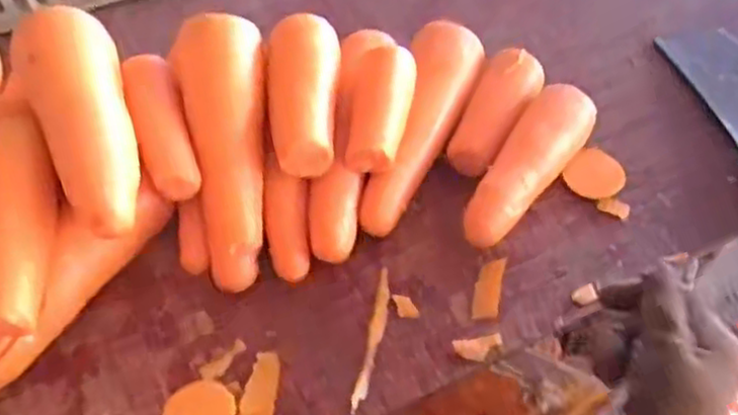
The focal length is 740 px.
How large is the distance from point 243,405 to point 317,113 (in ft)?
0.67

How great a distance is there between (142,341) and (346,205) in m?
0.16

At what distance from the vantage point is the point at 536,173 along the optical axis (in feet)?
1.76

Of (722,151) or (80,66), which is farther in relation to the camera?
(722,151)

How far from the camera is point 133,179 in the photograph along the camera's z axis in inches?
19.72

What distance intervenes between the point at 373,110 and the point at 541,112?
13.1cm

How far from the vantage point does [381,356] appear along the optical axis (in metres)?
0.49

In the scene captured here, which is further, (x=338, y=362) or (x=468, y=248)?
(x=468, y=248)

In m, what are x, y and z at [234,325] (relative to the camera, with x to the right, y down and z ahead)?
(-0.089, 0.080, 0.522)

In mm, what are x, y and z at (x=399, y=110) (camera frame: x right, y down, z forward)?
(24, -71, 551)

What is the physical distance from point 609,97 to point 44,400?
1.598ft

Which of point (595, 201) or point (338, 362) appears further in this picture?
point (595, 201)

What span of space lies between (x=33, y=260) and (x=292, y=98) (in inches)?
7.47

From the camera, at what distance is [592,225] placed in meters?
0.55

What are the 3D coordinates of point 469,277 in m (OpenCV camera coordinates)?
(0.073, 0.051, 0.533)

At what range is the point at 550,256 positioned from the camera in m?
0.54

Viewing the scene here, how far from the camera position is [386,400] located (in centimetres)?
47.4

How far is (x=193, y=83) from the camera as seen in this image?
547mm

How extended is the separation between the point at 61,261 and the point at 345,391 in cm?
19.6

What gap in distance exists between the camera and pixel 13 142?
0.52 metres

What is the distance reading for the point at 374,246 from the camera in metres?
0.55
